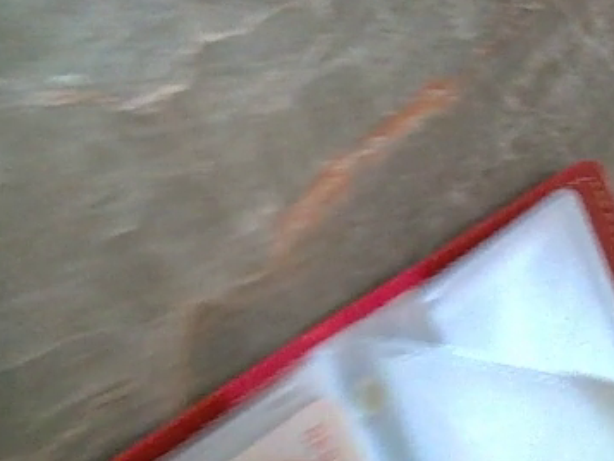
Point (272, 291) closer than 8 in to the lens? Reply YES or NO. YES.
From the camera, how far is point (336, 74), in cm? 12.6 cm.
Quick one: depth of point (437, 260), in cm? 13.1 cm.
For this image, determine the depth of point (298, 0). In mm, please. 124 mm.
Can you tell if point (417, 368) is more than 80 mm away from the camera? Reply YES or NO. YES.
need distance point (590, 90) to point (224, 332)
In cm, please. 11.3 cm.
